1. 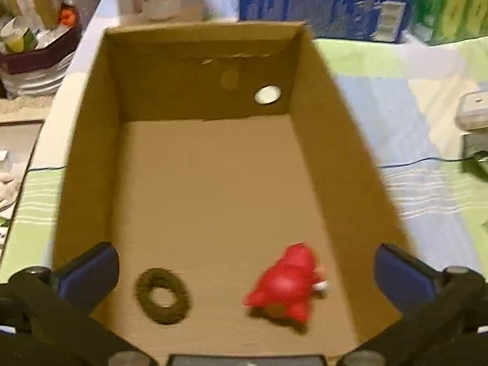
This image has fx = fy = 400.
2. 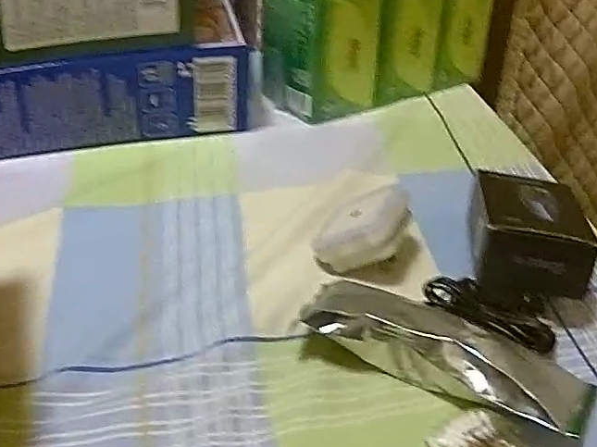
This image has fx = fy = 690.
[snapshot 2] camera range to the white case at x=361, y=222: 474 millimetres.
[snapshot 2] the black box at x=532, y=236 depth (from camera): 434 millimetres.
